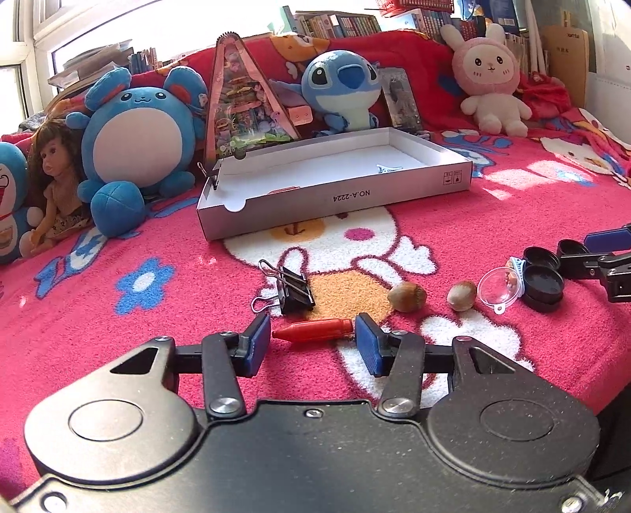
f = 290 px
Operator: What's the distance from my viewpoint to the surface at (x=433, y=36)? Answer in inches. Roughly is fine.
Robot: 21 inches
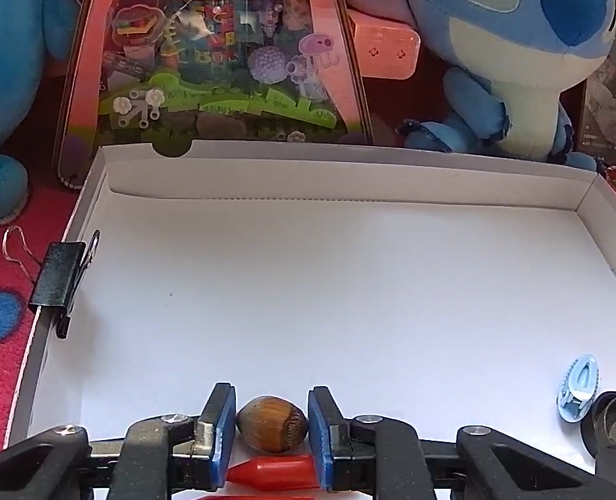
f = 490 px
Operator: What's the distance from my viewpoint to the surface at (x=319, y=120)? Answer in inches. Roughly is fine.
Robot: 10 inches
